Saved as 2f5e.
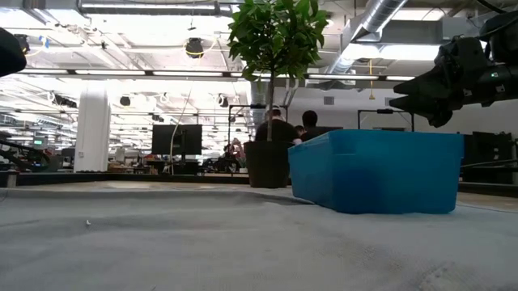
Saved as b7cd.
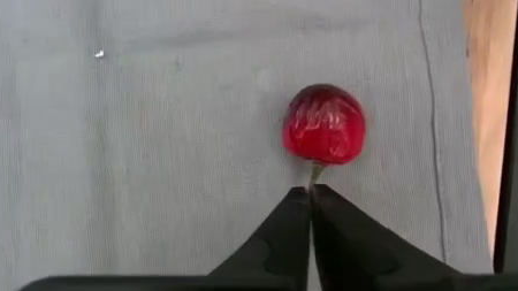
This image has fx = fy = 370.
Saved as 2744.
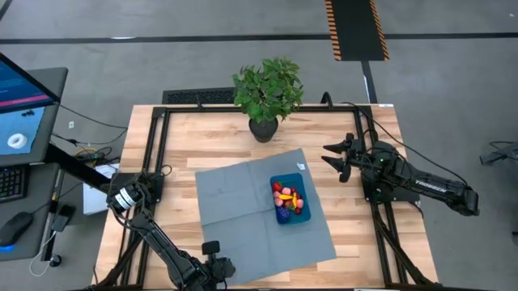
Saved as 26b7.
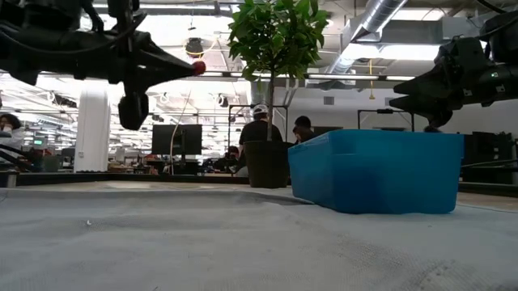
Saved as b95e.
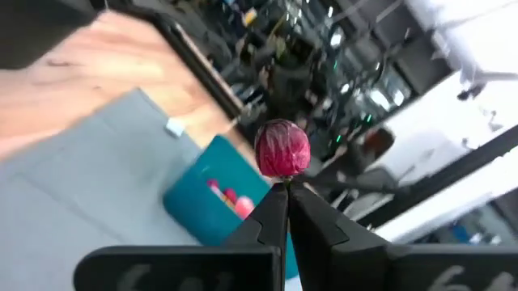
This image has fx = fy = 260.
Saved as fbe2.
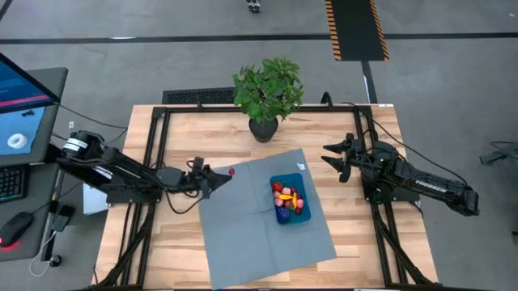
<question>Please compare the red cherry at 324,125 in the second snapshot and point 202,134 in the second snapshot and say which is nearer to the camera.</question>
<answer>The red cherry at 324,125 in the second snapshot is closer to the camera.</answer>
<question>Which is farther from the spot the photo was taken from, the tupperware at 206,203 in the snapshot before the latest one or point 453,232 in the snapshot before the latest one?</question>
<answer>Point 453,232 in the snapshot before the latest one is further.</answer>
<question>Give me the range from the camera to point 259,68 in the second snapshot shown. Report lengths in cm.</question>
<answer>It's 12.5 cm away.</answer>
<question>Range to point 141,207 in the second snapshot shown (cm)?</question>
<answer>Roughly 12.6 cm from the viewpoint.</answer>
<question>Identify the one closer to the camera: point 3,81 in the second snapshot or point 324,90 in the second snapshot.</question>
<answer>Point 324,90 in the second snapshot.</answer>
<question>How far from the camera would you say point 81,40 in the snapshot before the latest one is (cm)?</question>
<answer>It's 36.3 cm away.</answer>
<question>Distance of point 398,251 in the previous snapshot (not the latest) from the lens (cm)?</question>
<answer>Its depth is about 3.5 cm.</answer>
